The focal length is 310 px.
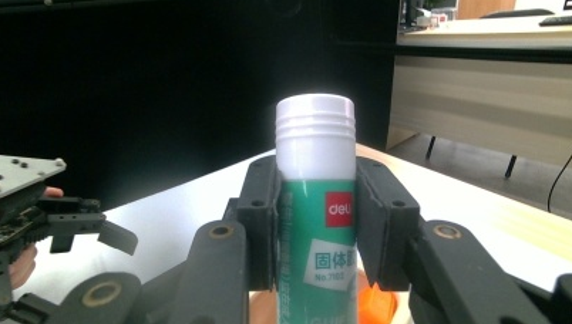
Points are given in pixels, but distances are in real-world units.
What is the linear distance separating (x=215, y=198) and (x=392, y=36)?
3.457 feet

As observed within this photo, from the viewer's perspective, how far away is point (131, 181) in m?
1.012

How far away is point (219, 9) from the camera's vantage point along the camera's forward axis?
1013 millimetres

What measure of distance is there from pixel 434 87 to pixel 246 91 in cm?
91.9

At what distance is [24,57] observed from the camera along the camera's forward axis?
2.669ft

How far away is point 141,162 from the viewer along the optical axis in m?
1.011

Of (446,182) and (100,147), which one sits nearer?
(446,182)

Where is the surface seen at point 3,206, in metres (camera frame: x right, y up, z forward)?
(-0.219, -0.035, 0.238)

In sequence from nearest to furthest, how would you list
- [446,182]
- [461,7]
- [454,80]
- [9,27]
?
[446,182] < [9,27] < [454,80] < [461,7]

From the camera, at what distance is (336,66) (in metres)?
1.284

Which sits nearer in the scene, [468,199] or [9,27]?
[468,199]

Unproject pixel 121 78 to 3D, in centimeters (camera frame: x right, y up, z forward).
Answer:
(-49.3, 25.0, 92.7)

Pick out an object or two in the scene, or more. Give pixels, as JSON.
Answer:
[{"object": "glue stick", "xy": [315, 142]}]

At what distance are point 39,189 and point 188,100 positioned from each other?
2.658ft

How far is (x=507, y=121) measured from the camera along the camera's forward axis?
50.06 inches

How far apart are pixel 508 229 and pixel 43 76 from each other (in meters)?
1.088

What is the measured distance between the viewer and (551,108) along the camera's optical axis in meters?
1.140

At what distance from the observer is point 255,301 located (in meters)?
0.176
